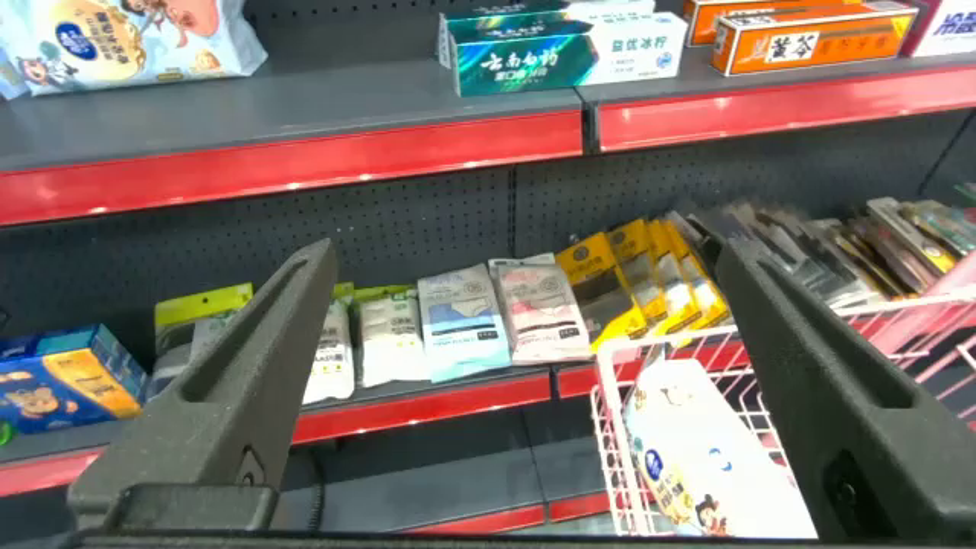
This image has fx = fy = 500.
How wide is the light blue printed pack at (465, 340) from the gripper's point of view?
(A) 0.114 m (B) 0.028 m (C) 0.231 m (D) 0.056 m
A
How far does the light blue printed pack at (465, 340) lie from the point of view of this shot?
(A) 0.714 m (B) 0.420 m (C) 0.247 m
A
